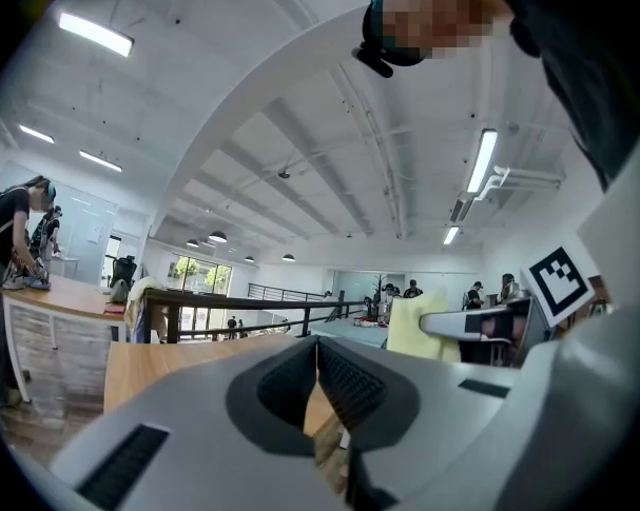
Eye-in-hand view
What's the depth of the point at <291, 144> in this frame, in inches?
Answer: roughly 102.7in
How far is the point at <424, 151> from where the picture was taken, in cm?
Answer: roughly 208.8cm
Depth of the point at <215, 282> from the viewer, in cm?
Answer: roughly 533.5cm
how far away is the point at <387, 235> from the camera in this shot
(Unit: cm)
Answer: roughly 553.4cm
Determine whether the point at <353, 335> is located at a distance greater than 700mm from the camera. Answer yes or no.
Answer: yes
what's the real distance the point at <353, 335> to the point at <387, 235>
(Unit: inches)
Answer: roughly 189.3in
